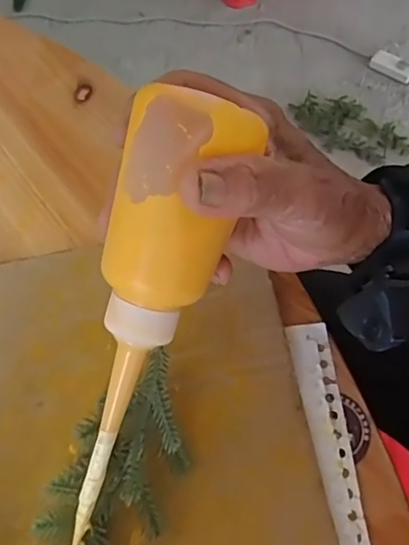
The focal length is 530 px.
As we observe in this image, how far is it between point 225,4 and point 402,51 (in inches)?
21.01

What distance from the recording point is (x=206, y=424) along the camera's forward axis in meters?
0.276

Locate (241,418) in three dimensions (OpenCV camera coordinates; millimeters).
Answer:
(18, 70, 276)

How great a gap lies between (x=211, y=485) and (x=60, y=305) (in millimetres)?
123

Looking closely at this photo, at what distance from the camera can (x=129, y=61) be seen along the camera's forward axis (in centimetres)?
140.1

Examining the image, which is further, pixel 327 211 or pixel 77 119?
pixel 77 119

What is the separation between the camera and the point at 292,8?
4.721 ft

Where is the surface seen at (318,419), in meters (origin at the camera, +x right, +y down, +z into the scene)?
(0.057, 0.072, 0.279)

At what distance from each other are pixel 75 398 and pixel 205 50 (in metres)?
1.337

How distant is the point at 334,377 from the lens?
287 mm

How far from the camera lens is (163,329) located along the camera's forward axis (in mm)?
224

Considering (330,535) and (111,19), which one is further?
(111,19)

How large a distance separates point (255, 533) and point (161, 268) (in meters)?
0.133

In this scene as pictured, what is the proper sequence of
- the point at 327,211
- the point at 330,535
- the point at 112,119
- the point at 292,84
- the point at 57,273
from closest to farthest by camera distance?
the point at 327,211
the point at 330,535
the point at 57,273
the point at 112,119
the point at 292,84

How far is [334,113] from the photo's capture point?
1.254 metres

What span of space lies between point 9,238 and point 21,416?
4.33 inches

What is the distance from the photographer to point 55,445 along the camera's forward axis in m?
0.281

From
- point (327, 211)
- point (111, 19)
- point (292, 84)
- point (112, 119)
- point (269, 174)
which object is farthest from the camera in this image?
point (111, 19)

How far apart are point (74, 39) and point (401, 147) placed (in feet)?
3.125

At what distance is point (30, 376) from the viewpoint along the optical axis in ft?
0.975

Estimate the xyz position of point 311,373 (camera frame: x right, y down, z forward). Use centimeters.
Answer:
(5.6, 5.1, 28.8)

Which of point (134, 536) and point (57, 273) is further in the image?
point (57, 273)

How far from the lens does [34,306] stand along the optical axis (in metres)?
0.312
